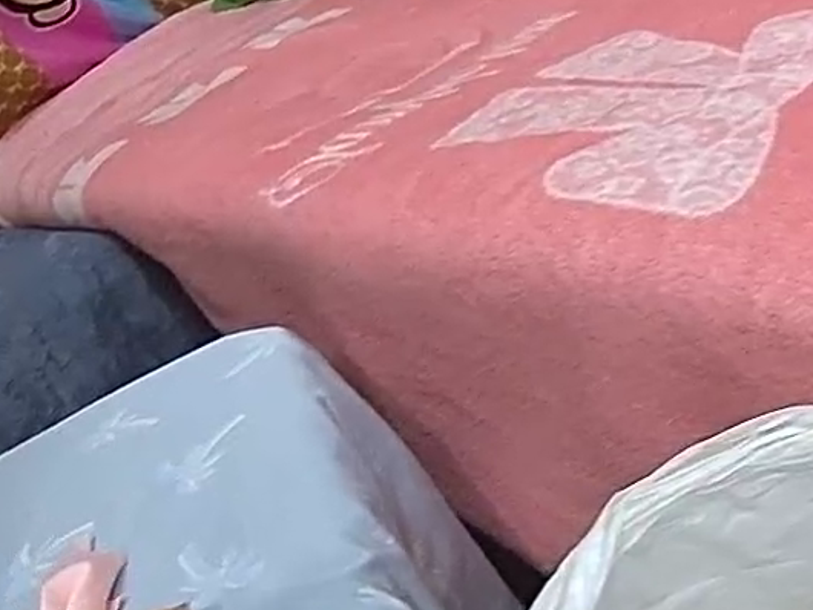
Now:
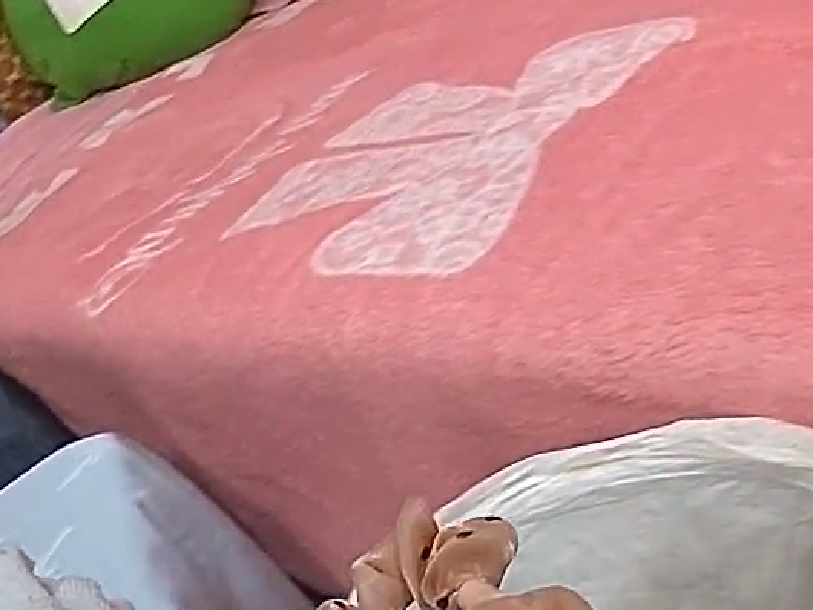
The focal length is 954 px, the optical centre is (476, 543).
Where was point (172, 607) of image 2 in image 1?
[363, 509]
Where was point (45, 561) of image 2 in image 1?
[208, 447]
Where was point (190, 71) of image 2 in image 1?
out of view
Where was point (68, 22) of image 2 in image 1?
out of view
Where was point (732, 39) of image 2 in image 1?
out of view
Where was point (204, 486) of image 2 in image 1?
[366, 398]
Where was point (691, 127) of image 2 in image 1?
out of view
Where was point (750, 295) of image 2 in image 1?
out of view
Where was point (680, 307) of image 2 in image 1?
out of view
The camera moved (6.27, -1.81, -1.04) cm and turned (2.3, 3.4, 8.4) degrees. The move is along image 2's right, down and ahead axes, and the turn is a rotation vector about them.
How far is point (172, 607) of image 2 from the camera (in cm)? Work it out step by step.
In image 1: (363, 509)
Lens distortion: too large to triangulate
Estimated depth ≈ 40.8 cm
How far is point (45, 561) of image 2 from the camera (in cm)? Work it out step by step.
In image 1: (208, 447)
Lens distortion: too large to triangulate
Estimated depth ≈ 46.7 cm
